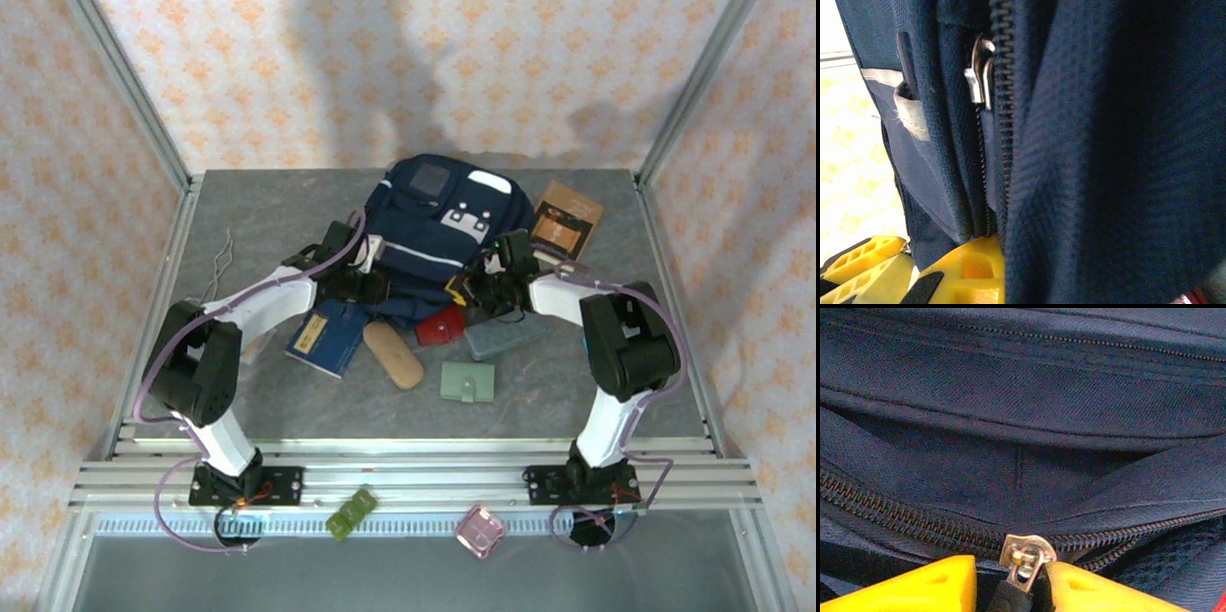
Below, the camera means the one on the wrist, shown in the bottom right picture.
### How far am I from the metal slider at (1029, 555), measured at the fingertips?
roughly 9 mm

